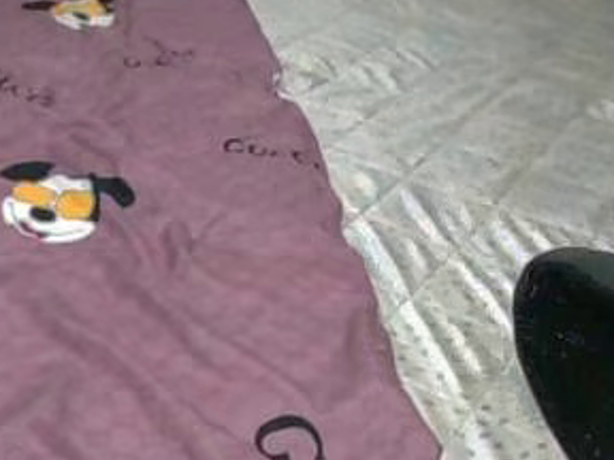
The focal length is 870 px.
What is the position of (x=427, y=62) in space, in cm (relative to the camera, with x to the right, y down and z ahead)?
(15.3, -21.6, 114.9)

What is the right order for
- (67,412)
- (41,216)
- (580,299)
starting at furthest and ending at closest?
(41,216) > (67,412) > (580,299)

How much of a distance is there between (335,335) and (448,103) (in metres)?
0.504

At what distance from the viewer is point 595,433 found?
0.301ft

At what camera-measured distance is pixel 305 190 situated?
0.803 metres

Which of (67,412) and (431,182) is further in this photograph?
(431,182)

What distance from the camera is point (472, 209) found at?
2.780 feet

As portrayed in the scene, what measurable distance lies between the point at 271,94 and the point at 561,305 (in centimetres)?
87.1

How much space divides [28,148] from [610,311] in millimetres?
790

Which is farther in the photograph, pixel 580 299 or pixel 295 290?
pixel 295 290

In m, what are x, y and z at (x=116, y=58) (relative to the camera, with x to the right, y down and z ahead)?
(-0.224, -0.201, 0.999)

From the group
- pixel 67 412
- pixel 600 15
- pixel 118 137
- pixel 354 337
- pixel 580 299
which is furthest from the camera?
pixel 600 15

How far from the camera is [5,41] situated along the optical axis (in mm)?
997

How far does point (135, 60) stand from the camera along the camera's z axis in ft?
3.278

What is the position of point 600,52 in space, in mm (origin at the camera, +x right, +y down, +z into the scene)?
(398, -245, 1248)

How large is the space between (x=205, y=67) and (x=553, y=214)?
41.2cm

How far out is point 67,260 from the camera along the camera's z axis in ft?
2.247

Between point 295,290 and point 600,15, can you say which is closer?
point 295,290

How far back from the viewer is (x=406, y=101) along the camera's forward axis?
3.408 ft

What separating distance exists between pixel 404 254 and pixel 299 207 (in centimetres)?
9.9

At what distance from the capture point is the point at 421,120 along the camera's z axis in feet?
3.292

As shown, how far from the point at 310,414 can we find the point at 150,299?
6.44 inches

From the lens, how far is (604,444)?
0.090 m
